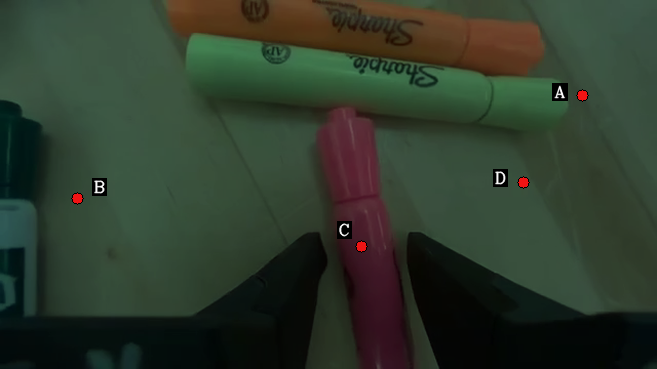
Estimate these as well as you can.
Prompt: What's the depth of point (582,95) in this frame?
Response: Somewhere near 116 millimeters.

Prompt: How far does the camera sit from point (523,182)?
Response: Approximately 111 millimeters.

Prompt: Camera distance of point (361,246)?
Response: I'd estimate 90 millimeters.

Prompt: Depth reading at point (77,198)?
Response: Looks like 95 millimeters.

